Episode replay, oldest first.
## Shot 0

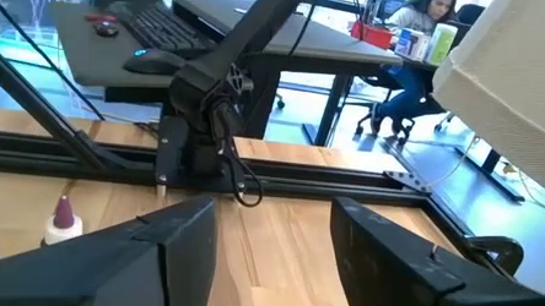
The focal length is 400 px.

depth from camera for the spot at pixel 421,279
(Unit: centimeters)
7

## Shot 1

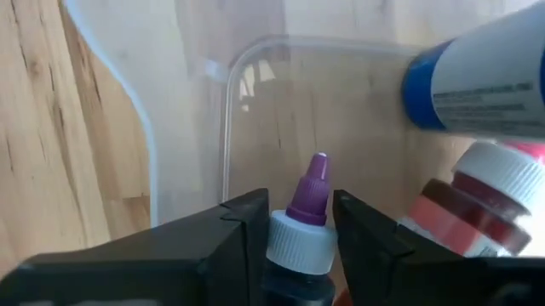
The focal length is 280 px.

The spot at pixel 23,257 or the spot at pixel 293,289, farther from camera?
spot at pixel 23,257

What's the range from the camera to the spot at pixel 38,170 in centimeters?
12

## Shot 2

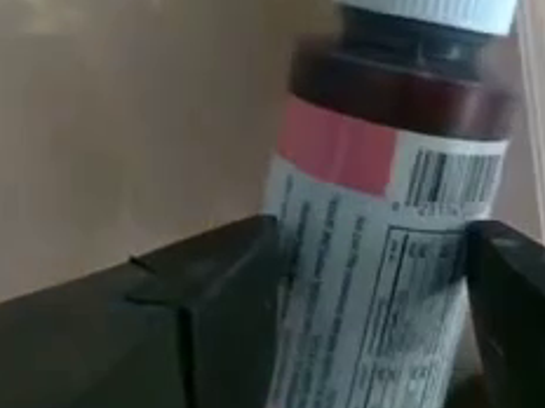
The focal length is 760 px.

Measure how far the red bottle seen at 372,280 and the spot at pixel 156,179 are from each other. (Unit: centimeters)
5

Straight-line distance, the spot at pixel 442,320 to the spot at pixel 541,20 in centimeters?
6

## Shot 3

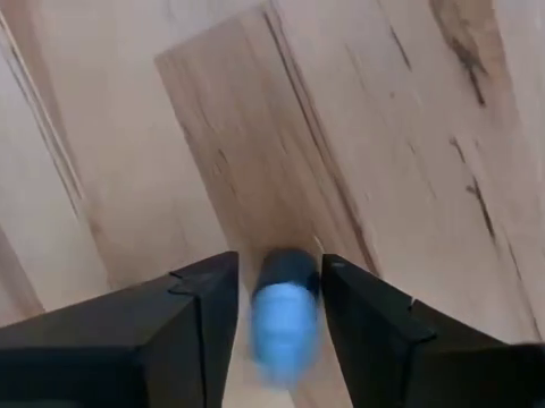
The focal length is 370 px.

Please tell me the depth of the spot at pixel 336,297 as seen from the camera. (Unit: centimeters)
9

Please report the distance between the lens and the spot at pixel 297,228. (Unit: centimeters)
11

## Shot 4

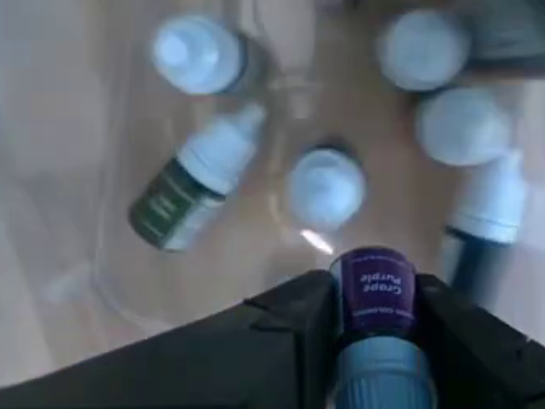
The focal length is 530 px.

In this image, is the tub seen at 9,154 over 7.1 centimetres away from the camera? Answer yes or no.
Yes

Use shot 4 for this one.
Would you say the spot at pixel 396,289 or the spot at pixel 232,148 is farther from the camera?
spot at pixel 232,148

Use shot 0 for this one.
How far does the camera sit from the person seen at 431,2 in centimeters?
261

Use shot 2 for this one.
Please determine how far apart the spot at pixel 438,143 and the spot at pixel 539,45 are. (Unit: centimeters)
5

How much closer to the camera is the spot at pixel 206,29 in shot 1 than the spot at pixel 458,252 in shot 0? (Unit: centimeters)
47

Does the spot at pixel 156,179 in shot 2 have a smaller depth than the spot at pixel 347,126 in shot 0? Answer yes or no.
Yes

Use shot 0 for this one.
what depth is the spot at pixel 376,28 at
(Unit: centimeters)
241

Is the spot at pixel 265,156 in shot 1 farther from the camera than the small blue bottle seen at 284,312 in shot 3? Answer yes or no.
Yes

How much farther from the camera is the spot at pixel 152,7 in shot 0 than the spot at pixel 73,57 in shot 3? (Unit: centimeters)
102

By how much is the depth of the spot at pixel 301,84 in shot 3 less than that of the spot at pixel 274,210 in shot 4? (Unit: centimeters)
5

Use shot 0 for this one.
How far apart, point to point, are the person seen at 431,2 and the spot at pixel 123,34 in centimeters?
228

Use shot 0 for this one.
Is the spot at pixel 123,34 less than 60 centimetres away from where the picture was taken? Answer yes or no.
No

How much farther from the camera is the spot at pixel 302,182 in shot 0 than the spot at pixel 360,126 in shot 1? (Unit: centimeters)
50

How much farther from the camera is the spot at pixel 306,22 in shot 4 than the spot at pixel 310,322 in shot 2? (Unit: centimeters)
4

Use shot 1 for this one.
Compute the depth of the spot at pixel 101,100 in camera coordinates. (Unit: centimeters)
11

